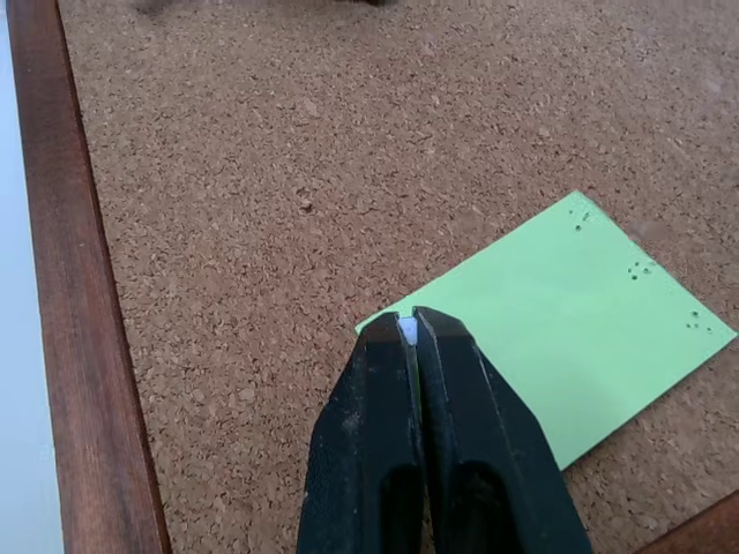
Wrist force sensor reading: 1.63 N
Question: how far is the green note at column 567, row 336 from the spot at pixel column 730, row 306 in real life
Roughly is fine.
Answer: 5 cm.

Question: Distance of the green note at column 567, row 336 from the lens? Roughly is fine.
Answer: 10 cm.

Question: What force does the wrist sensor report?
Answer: 1.63 N

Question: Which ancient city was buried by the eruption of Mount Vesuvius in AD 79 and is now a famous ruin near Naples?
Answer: Pompeii was buried by the eruption of Mount Vesuvius in AD 79.

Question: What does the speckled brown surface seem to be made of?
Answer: Cork

Question: Distance of the spot at pixel column 730, row 306 from the lens? Roughly is fine.
Answer: 11 cm.

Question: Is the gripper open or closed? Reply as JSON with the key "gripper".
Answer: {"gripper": "closed"}

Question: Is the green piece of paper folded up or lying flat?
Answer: The green piece of paper is lying flat.

Question: Which has more distance from the camera: the spot at pixel column 65, row 387 or the spot at pixel column 361, row 127?
Answer: The spot at pixel column 361, row 127.

